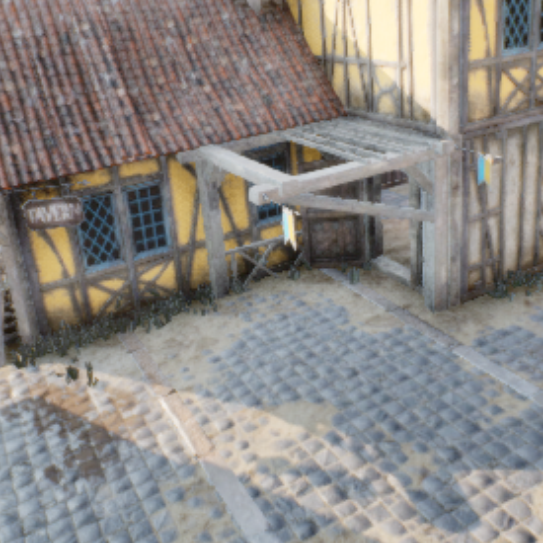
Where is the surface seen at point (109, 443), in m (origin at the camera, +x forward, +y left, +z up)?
(8.47, 2.11, -2.17)

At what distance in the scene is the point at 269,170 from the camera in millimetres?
8811

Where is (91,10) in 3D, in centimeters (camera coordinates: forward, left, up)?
(1071, 322, 468)

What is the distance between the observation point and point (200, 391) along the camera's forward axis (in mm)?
9316

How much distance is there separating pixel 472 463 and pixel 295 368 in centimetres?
289

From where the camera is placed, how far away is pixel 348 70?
11.3 meters

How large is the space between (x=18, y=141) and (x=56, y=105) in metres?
0.95

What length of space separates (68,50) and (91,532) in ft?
24.5

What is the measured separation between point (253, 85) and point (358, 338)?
4915mm

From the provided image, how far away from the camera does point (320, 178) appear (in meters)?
8.67

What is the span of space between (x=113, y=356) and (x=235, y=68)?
5618mm

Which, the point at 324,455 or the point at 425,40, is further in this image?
the point at 425,40

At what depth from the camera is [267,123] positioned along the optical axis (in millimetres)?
11086

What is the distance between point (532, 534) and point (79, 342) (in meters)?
7.09

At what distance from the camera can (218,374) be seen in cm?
968

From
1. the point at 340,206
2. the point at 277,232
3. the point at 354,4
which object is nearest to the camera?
the point at 340,206

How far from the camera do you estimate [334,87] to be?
11.8 metres

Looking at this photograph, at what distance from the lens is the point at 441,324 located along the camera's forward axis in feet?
34.2

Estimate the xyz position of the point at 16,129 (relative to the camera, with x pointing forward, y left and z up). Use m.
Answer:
(9.57, 3.99, 2.25)

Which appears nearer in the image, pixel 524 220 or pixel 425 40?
pixel 425 40

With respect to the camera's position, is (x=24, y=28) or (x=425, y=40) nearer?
(x=425, y=40)

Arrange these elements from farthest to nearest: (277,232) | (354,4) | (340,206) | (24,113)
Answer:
(277,232) > (354,4) > (24,113) > (340,206)

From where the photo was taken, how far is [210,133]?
34.9 feet
